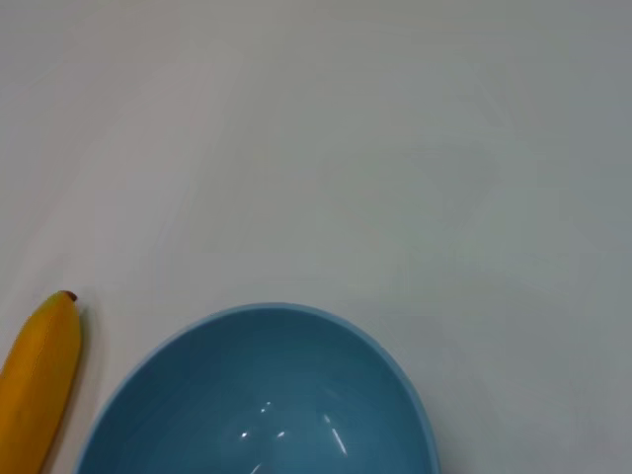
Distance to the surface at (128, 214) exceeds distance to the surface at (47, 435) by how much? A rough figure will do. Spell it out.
Nine centimetres
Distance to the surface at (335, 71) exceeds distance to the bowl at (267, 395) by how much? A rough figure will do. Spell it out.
Fifteen centimetres
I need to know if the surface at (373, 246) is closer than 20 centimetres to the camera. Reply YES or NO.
NO
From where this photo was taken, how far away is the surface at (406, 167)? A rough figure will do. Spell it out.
Thirty-eight centimetres
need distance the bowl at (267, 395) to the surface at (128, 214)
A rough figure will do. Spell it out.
Nineteen centimetres
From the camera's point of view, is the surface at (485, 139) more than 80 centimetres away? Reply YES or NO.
NO
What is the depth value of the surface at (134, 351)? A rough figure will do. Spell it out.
Thirty-six centimetres
